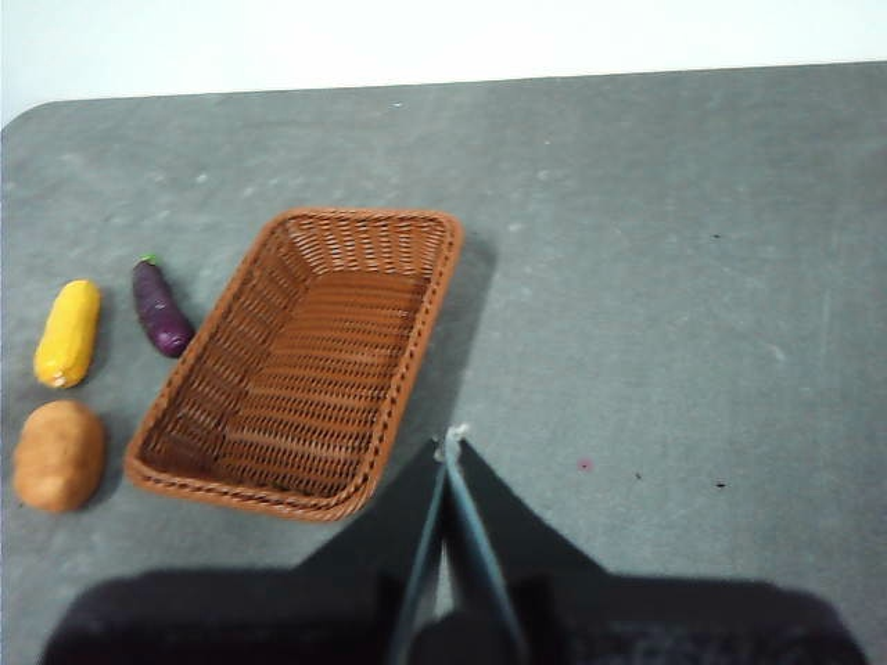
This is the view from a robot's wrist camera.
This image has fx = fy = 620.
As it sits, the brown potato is 5.2 cm tall.
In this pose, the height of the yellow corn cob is 3.4 cm.
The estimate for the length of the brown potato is 8.6 cm.
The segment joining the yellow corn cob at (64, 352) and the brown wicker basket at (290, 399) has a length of 22.2 cm.
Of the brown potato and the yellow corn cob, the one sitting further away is the yellow corn cob.
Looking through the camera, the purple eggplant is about 56.3 cm away.
